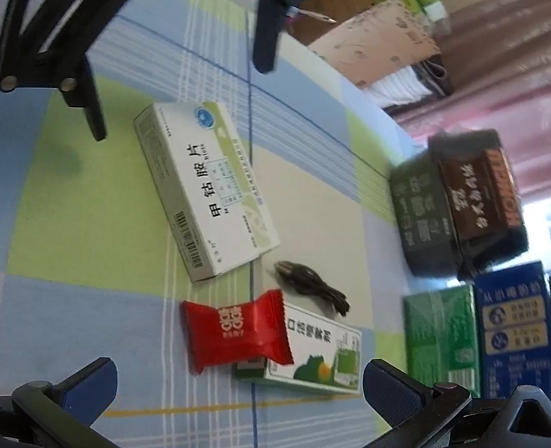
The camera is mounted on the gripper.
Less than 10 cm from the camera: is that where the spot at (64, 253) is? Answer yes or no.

no

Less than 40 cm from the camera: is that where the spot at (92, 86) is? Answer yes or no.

yes

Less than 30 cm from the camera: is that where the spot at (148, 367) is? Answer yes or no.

yes

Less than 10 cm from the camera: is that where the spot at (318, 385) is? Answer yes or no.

no

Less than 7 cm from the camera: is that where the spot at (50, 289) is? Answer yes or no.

no

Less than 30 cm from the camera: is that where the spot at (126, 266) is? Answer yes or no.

yes

